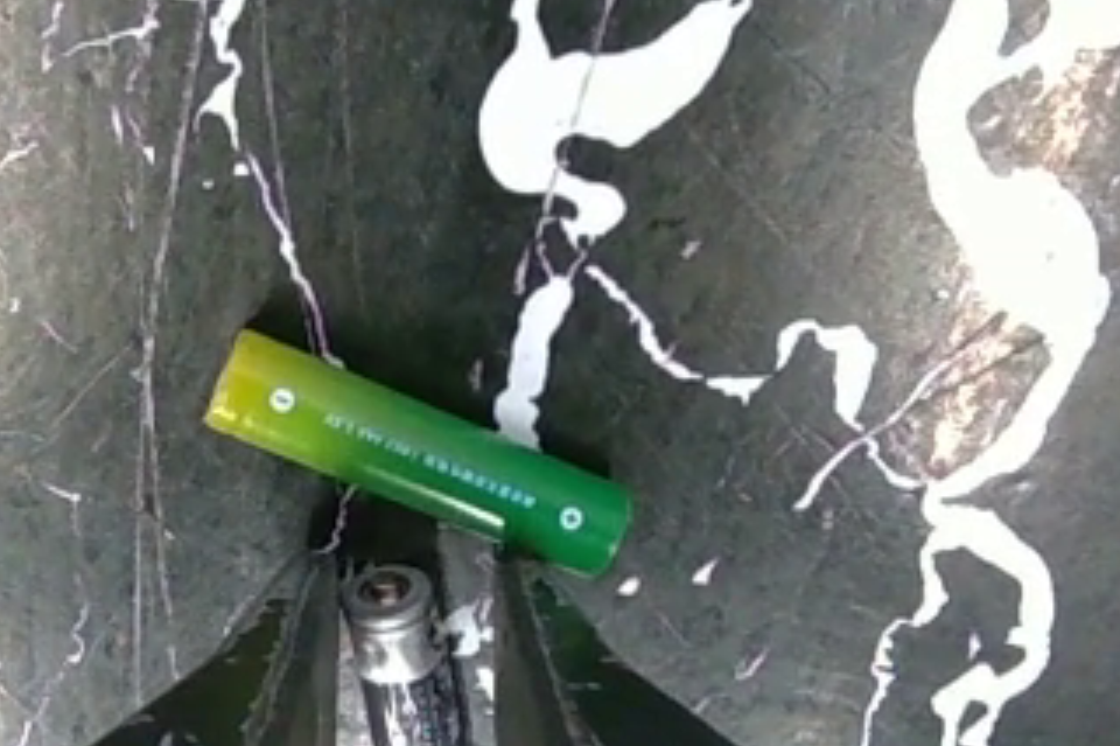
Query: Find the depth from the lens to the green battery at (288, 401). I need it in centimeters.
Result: 13
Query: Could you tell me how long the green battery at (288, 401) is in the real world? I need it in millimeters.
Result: 43
